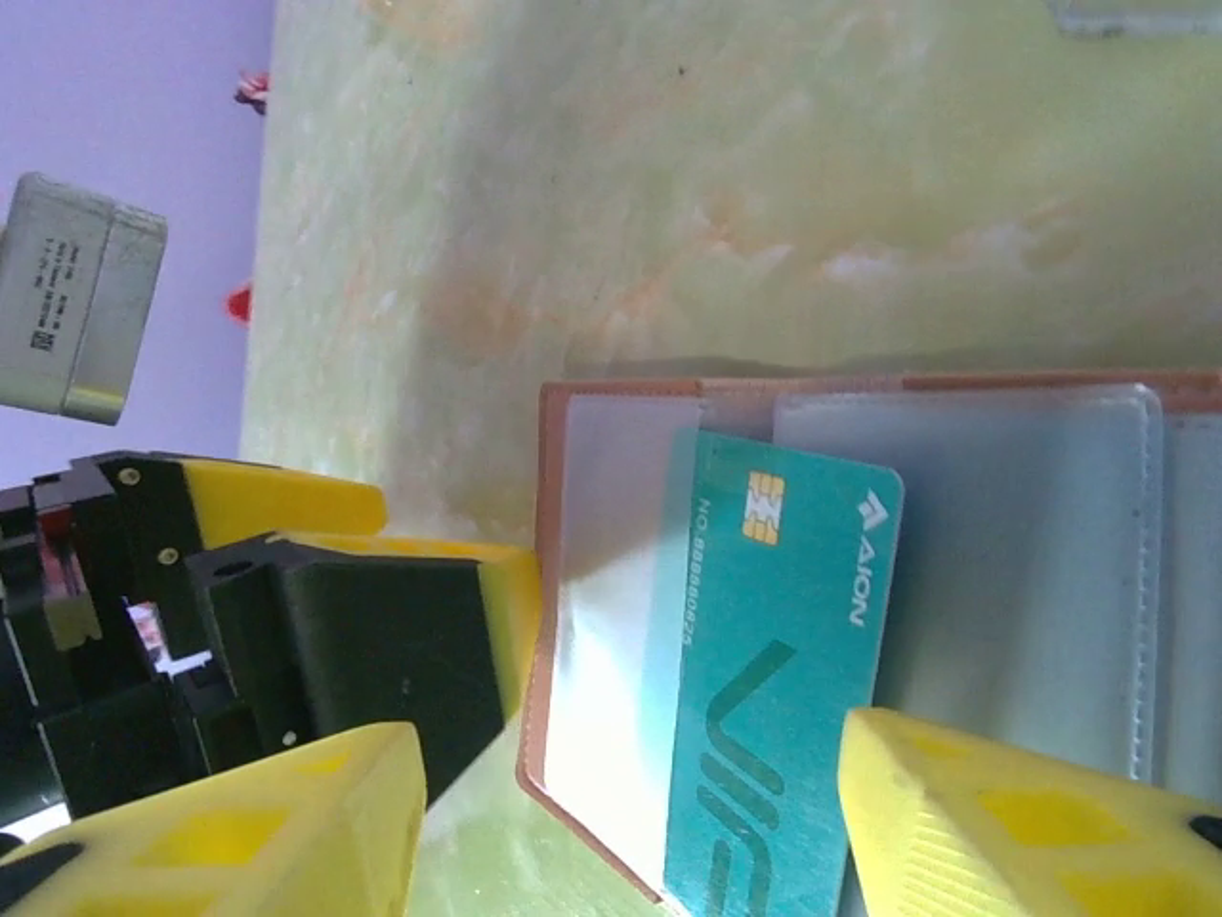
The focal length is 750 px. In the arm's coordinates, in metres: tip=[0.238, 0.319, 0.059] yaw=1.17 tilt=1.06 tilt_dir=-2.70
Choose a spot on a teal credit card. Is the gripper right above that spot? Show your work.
Teal credit card: pixel (795, 530)
Where the gripper would land: (809, 720)
Offset right in the picture: about 0.001 m
Offset up in the picture: about 0.029 m
Picture right, in the arm's axes = (cos(yaw), sin(yaw)) = (cos(1.17), sin(1.17)) = (0.390, 0.921)
Picture up, in the arm's axes = (-sin(yaw), cos(yaw)) = (-0.921, 0.390)
Move = offset right * picture right + offset up * picture up = 0.001 * (0.390, 0.921) + 0.029 * (-0.921, 0.390) = (-0.026, 0.012) m
New position = tip + move = (0.238, 0.319) + (-0.026, 0.012) = (0.212, 0.331) m
Distance to move = sqrt((-0.026)^2 + 0.012^2) = 0.029 m
Lined up (within 0.02 m)? 0.029 >= 0.02, so no
